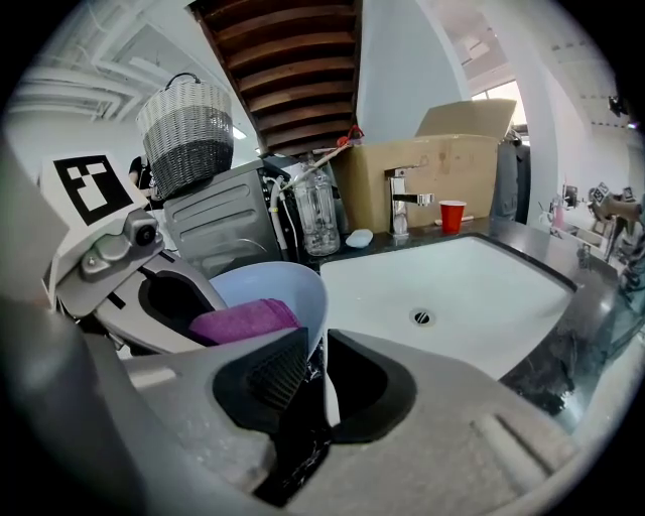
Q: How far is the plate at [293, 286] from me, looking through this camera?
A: 0.232 m
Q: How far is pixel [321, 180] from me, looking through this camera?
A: 0.293 m
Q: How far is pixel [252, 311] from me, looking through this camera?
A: 0.107 m
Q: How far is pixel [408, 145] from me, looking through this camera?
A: 0.307 m
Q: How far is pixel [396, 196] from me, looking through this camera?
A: 0.320 m
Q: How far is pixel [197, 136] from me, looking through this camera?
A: 0.359 m
